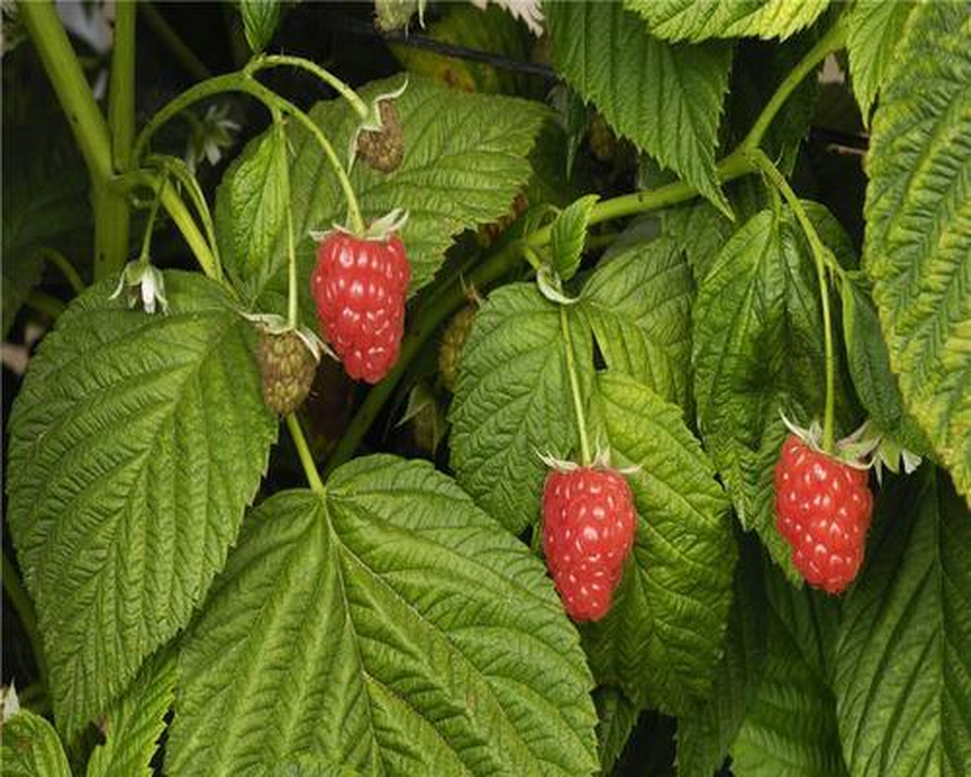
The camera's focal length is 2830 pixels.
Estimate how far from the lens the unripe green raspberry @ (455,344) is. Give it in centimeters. 50.8 cm
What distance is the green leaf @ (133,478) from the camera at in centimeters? 47.3 cm
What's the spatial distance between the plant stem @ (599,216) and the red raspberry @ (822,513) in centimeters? 7.2 cm
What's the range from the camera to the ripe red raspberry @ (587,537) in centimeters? 45.5 cm
